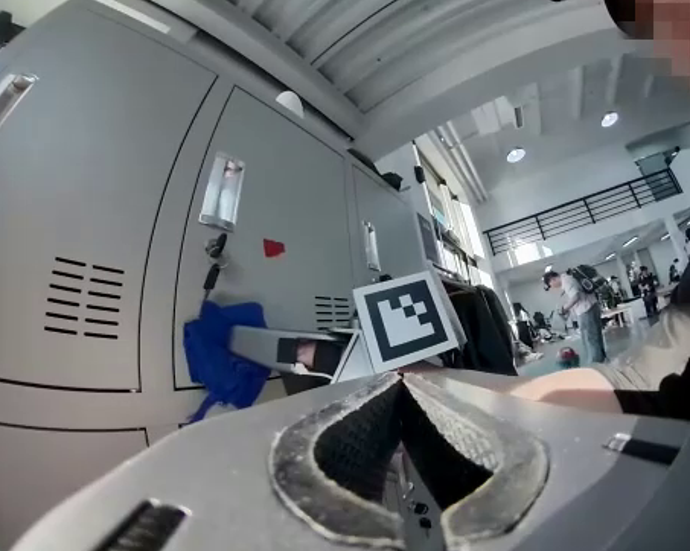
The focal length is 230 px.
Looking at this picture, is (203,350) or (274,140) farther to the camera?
(274,140)

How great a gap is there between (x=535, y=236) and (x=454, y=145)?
3155 millimetres

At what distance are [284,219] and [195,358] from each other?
0.694 ft

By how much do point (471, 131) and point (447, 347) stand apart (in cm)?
505.3

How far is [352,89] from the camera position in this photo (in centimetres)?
124.4

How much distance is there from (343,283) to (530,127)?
5743 mm

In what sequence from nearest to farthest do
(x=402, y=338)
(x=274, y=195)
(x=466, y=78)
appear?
(x=402, y=338)
(x=274, y=195)
(x=466, y=78)

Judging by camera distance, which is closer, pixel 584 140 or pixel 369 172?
pixel 369 172

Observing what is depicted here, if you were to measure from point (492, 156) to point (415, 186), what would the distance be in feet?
12.725

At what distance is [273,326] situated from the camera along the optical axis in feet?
0.913

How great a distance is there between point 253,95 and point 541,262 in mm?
6380

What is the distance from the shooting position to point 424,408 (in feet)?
0.279

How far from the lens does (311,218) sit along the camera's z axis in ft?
1.221

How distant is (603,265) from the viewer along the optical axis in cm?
348.5

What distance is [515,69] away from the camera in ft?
2.496

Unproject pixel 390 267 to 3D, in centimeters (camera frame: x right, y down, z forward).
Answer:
(10.2, -1.9, 51.2)

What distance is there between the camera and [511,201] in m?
4.734

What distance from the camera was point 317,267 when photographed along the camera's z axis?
356 millimetres

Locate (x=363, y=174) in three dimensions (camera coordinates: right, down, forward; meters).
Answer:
(0.038, -0.249, 0.536)

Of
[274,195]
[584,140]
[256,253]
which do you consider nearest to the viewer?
[256,253]

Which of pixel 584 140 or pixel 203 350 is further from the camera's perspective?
pixel 584 140

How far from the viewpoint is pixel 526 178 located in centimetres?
436.6

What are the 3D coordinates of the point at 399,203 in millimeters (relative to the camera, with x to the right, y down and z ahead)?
(158, -217, 650)
